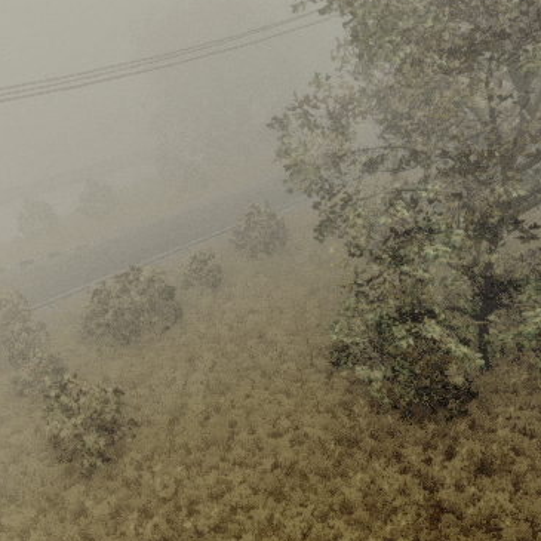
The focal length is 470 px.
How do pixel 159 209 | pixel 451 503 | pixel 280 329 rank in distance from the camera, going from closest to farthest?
1. pixel 451 503
2. pixel 280 329
3. pixel 159 209

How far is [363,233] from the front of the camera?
513 inches

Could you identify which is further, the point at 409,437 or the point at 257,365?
the point at 257,365

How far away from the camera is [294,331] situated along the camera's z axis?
20.0 meters

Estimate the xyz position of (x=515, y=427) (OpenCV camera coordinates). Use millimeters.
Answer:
(6958, 4625, 14171)

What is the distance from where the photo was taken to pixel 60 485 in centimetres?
1285

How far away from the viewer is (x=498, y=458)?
12.4 metres

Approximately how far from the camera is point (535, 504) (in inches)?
436

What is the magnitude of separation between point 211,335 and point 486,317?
34.6 feet

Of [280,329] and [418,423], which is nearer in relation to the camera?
[418,423]

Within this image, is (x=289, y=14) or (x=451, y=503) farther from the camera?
(x=289, y=14)

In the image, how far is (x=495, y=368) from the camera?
16.1 m

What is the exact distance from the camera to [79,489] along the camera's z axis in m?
12.6

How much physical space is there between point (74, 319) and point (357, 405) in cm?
1522

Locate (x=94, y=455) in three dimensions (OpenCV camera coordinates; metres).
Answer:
(-5.36, 5.63, 13.24)

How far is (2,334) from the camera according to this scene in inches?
748

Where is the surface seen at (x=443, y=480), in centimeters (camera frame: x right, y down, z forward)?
(440, 547, 1222)

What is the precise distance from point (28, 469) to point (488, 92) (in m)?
15.7

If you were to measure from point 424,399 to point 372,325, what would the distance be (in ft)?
10.6

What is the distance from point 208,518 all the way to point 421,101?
12465 millimetres

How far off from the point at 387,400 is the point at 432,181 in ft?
54.6

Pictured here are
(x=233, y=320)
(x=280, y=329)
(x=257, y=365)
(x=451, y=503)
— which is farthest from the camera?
(x=233, y=320)
